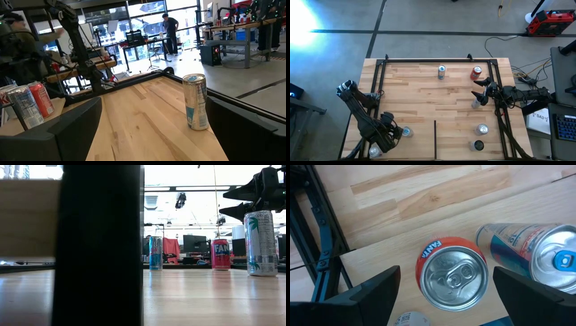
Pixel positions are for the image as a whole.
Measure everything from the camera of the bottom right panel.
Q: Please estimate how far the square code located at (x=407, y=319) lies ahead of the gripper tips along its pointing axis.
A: 3.1 inches
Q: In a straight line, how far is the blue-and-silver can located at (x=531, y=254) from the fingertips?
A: 2.5 inches
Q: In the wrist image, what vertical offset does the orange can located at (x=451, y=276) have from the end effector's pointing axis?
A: Down 0.2 inches
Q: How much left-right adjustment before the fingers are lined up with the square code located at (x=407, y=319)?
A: Left 2.1 inches
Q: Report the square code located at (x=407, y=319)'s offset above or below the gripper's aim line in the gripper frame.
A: Down 5.1 inches
